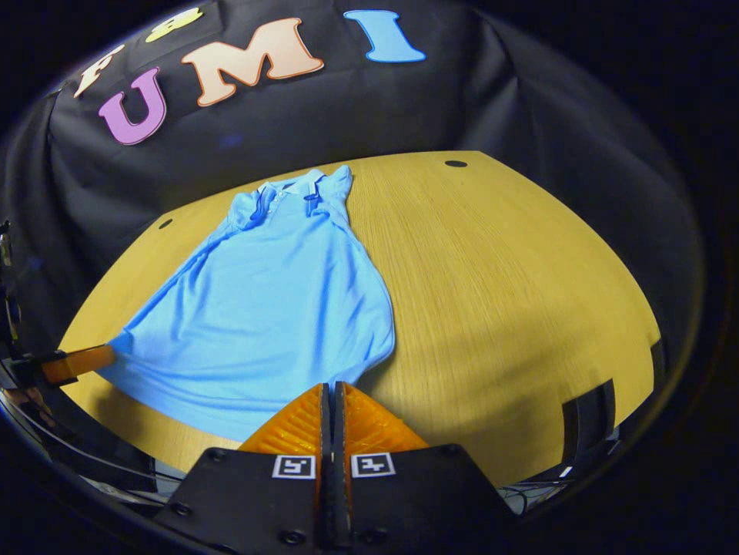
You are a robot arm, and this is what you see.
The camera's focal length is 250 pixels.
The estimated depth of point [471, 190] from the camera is 411 millimetres.
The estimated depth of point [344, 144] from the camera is 584 millimetres.
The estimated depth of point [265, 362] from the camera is 203 millimetres.
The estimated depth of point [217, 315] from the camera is 248 millimetres.
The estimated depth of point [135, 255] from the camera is 427 millimetres.
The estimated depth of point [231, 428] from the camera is 150 millimetres.
